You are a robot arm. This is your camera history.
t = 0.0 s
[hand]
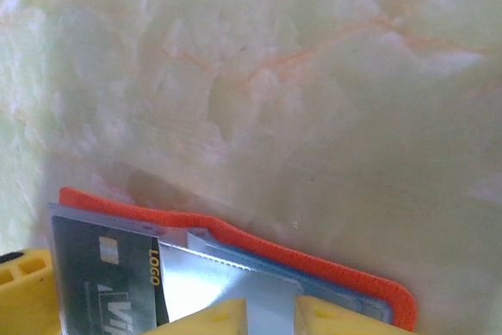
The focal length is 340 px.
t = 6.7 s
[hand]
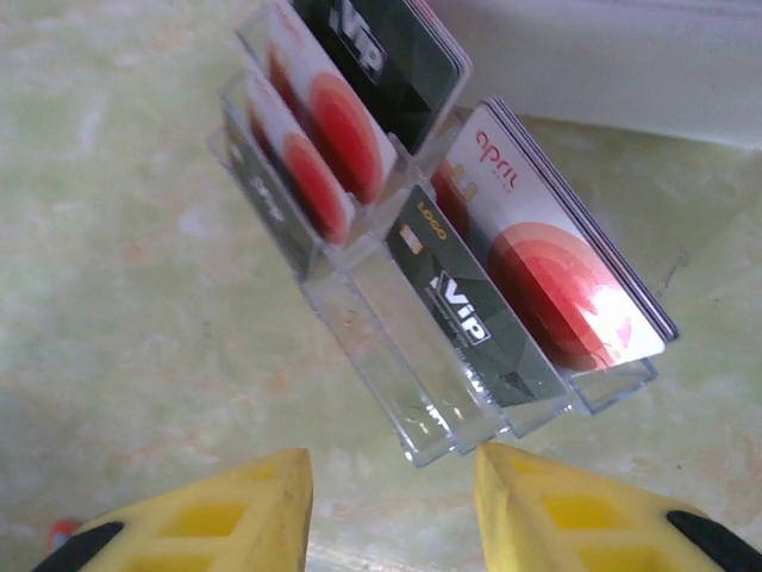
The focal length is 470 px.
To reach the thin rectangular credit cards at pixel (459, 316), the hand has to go right.
